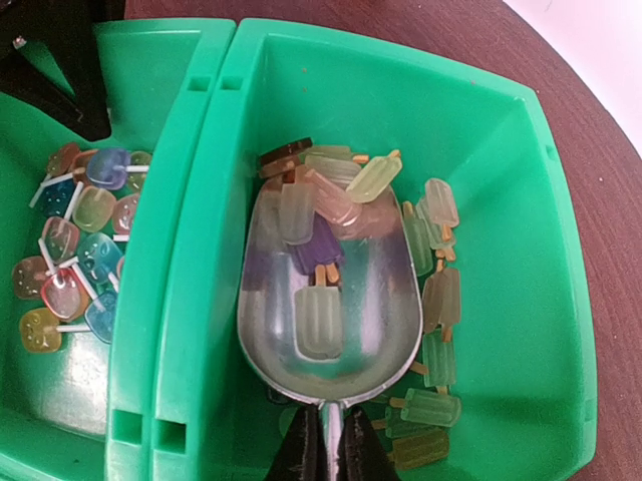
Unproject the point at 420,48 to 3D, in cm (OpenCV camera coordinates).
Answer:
(8.8, -17.7, 27.5)

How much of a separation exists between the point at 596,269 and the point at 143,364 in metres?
0.30

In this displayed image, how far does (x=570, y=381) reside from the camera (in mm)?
84

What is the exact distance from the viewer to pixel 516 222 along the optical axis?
0.402ft

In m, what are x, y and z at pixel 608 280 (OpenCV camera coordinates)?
(0.237, 0.035, 0.216)

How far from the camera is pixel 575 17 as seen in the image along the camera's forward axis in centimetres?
31.6

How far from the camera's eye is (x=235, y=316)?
0.10m

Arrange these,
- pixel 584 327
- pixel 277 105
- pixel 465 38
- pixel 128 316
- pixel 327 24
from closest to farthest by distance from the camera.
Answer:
pixel 128 316 < pixel 584 327 < pixel 277 105 < pixel 327 24 < pixel 465 38

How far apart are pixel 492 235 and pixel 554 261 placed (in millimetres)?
37

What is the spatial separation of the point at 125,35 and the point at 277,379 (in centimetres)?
12.5

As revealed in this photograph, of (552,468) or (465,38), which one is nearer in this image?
(552,468)

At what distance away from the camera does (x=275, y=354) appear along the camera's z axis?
0.313 feet

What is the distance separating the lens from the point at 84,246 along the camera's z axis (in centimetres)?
12.8

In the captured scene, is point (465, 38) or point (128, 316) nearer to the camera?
point (128, 316)

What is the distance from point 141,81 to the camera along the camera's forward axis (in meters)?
0.11

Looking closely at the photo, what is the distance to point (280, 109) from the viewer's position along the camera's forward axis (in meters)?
0.12

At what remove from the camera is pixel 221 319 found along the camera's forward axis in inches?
3.15

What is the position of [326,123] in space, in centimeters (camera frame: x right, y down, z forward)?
(0.0, -4.6, 13.2)

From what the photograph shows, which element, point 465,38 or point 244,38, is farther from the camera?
point 465,38

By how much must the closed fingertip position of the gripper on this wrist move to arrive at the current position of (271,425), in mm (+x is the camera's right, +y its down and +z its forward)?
(-25, 24, 34)

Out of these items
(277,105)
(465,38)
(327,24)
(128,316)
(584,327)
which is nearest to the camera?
(128,316)

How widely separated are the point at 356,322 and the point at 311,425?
3.7 centimetres

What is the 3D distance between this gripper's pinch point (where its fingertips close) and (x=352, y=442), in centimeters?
2.3

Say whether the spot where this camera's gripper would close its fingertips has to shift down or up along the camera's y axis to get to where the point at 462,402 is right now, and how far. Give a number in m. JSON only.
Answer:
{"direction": "down", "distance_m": 0.019}

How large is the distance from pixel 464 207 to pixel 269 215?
93mm

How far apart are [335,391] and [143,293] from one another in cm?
5.7

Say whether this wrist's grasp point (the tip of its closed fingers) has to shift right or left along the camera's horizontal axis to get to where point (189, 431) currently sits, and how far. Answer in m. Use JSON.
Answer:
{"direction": "left", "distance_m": 0.029}
